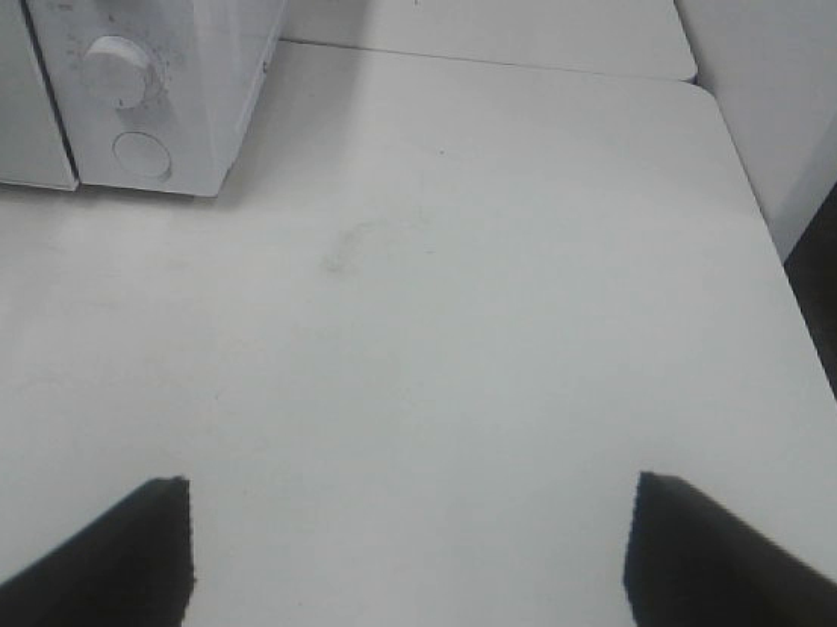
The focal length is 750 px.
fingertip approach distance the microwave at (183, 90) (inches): 14.3
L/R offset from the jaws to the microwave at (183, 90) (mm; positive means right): -124
